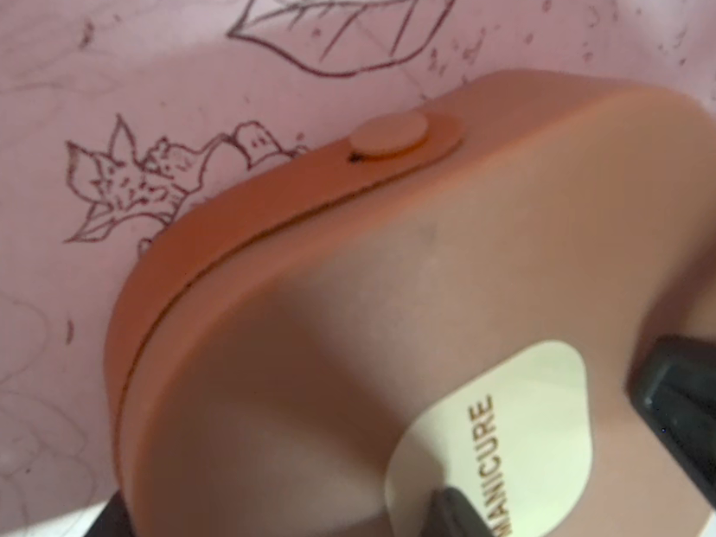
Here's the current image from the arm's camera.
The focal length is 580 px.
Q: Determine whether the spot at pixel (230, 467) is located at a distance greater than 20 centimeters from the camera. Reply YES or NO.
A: NO.
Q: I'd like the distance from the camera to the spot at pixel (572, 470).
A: Roughly 11.3 centimeters from the viewpoint.
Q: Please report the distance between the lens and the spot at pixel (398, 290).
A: Looks like 8.0 centimeters.
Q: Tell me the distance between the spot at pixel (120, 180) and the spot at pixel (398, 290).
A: Somewhere around 4.3 centimeters.
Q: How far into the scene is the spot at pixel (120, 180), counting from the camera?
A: 8.3 centimeters, roughly.
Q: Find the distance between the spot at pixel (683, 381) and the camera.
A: Approximately 10.7 centimeters.
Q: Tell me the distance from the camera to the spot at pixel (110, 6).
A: Its depth is about 7.3 centimeters.
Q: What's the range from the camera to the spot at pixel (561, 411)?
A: Maybe 10.5 centimeters.
